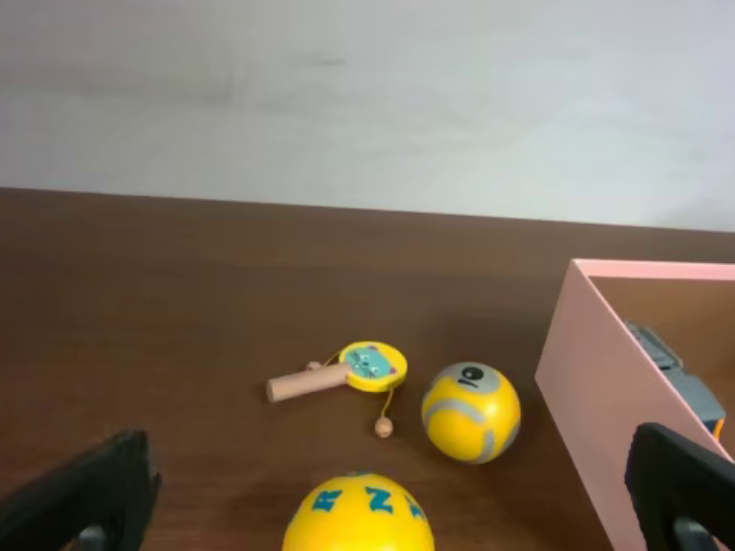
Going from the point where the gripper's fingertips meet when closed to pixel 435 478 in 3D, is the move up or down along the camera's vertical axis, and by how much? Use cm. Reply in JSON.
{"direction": "down", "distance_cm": 8.5}

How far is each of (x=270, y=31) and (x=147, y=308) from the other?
0.310 meters

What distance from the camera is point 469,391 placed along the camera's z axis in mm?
274

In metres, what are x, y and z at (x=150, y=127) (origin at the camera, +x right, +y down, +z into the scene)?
(-0.242, -0.166, 0.570)

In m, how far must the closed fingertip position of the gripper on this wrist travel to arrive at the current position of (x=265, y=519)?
0.201

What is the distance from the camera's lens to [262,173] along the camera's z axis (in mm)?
597

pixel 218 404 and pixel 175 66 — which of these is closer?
pixel 218 404

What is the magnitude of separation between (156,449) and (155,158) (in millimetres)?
393

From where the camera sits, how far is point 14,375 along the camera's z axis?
343 mm

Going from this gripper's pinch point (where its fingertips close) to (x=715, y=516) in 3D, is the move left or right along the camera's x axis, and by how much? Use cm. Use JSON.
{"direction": "right", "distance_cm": 4.6}

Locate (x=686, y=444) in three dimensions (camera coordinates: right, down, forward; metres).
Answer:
(0.052, 0.028, 0.078)

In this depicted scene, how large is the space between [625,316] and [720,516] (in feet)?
0.976

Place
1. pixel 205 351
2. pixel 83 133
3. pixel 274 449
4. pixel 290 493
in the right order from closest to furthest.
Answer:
pixel 290 493 < pixel 274 449 < pixel 205 351 < pixel 83 133

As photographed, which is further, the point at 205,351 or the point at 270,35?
the point at 270,35

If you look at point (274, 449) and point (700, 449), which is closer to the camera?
point (700, 449)

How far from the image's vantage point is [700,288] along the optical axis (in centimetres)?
32.5

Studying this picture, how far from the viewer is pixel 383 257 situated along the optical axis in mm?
513

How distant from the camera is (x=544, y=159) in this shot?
589 mm

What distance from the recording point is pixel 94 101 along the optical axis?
21.90 inches

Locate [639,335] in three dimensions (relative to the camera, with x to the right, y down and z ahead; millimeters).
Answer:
(169, 38, 298)

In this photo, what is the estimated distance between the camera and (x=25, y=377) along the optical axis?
1.122 ft

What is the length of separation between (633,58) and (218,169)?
1.601 ft

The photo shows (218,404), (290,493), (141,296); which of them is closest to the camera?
(290,493)

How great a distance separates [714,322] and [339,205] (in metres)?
0.414

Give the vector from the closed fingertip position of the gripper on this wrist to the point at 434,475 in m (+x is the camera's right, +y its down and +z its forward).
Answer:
(0.035, 0.084, 0.195)

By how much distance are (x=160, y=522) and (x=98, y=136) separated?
46.7 cm

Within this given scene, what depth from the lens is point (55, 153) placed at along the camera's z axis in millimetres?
584
